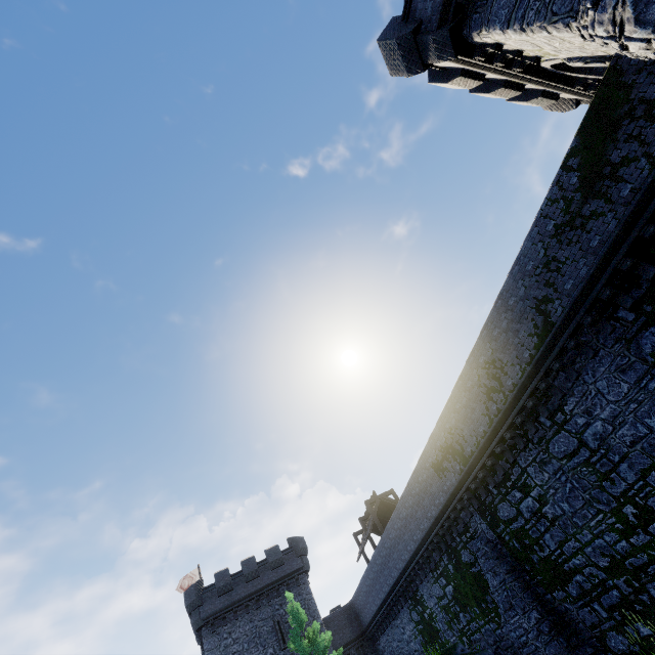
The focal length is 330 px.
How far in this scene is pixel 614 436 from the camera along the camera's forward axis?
35.9 ft

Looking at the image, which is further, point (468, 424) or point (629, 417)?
point (468, 424)

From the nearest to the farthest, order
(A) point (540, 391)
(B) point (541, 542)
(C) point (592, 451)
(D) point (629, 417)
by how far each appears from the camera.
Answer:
(D) point (629, 417)
(C) point (592, 451)
(A) point (540, 391)
(B) point (541, 542)

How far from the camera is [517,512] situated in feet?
48.4

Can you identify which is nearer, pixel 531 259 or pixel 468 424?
pixel 531 259

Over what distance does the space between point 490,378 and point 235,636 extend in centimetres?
3208

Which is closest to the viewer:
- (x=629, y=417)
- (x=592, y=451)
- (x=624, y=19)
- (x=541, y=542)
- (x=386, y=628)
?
(x=624, y=19)

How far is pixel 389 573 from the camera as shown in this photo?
25.1 meters

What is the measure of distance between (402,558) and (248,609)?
674 inches

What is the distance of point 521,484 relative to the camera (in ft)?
47.0

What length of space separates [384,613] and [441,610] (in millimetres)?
9500

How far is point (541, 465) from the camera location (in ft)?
43.8

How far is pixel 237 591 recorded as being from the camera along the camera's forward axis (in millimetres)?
30578

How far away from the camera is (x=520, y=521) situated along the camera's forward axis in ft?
48.1

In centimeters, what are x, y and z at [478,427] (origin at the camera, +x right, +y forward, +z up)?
(706, 1531, -467)

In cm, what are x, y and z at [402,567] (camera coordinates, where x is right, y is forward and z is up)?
(532, 2316, -1697)

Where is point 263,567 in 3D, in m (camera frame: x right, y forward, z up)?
(-6.32, 32.34, -23.70)

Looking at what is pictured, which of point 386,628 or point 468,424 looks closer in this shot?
point 468,424

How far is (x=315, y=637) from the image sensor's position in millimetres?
22875

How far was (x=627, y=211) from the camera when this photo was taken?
9320 mm

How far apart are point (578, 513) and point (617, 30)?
14.7 meters

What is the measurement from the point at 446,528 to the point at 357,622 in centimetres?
2162

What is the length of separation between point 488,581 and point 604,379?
1166 centimetres
